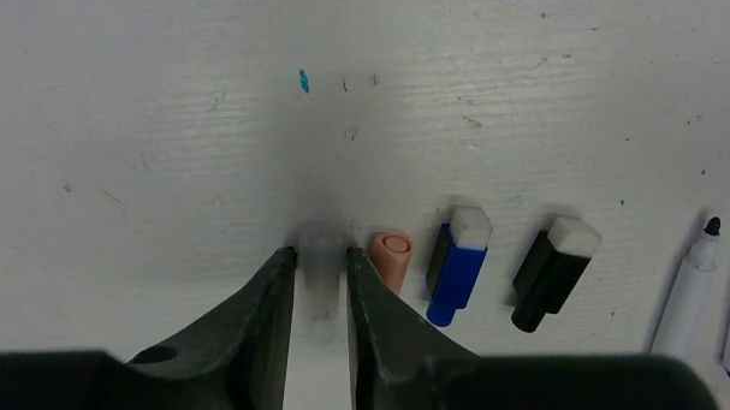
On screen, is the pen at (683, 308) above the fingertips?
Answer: No.
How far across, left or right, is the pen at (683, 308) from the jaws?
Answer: Right 11.9 cm.
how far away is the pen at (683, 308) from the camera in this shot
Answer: 15.6 cm.
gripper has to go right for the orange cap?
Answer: Yes.
